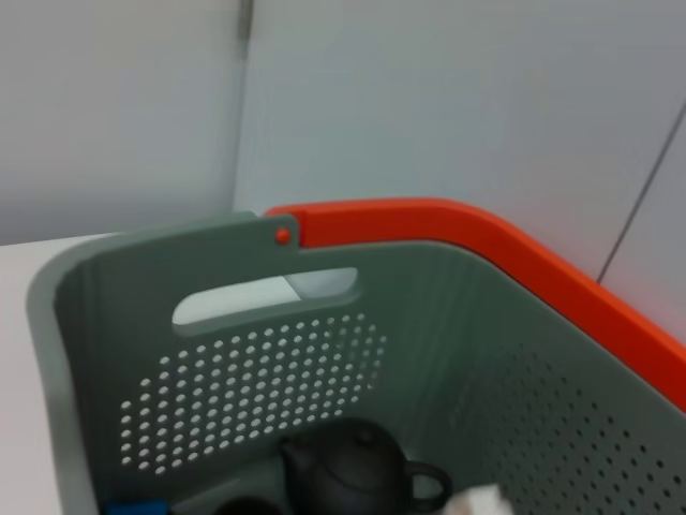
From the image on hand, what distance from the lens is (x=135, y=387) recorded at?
33.3cm

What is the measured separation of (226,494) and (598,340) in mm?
244

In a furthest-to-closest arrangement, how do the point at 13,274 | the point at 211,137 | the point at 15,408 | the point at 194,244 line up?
the point at 211,137 > the point at 13,274 > the point at 15,408 > the point at 194,244

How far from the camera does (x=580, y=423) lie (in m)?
0.354

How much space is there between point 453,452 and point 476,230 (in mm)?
159

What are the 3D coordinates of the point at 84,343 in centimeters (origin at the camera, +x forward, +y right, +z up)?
(28.8, -11.7, -3.7)

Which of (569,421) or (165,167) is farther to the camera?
(165,167)

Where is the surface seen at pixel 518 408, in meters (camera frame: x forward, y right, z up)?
(0.387, 0.099, -0.088)

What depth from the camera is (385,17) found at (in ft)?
1.494

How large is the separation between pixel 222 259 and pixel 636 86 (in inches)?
8.61

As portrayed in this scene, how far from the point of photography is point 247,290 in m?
0.588

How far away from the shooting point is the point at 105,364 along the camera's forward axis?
0.310 metres

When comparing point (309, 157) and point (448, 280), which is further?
point (309, 157)

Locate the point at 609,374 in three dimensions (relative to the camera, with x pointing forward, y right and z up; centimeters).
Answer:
(33.4, 13.2, -5.9)

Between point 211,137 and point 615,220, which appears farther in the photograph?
point 211,137

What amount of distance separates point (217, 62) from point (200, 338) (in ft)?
1.179

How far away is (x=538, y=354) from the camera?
0.367 metres

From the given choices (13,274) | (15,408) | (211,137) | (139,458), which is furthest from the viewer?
(211,137)

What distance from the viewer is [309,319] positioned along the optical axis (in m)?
0.381

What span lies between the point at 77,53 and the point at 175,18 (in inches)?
3.50

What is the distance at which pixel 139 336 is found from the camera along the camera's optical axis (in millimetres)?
318

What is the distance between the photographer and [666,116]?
12.11 inches

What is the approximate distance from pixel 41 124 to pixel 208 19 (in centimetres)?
17.8
